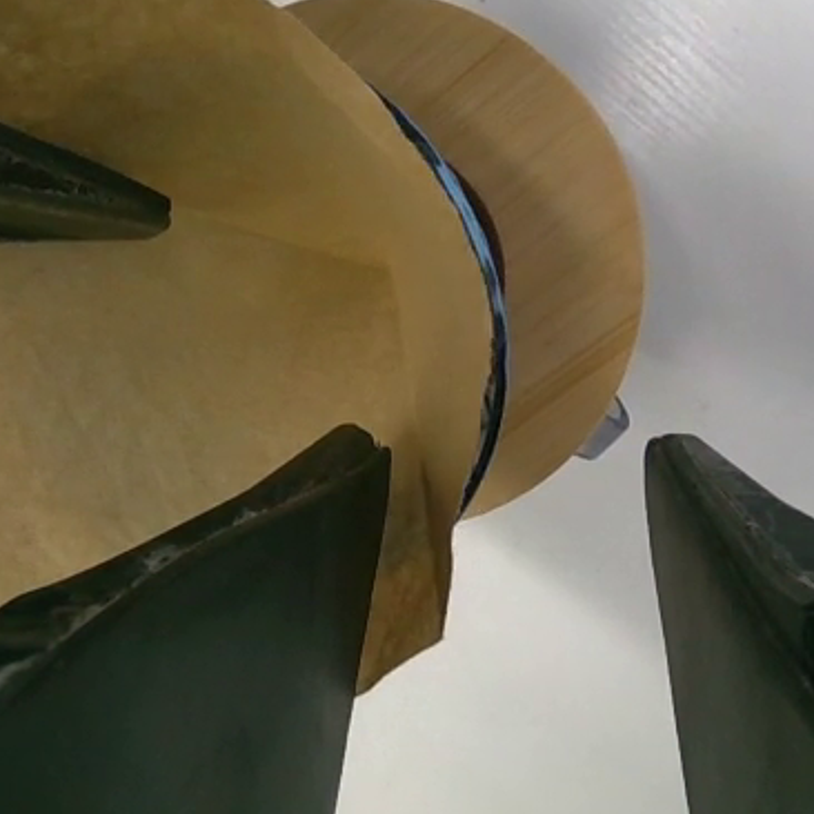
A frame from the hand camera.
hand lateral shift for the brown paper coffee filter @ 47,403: 0.08 m left
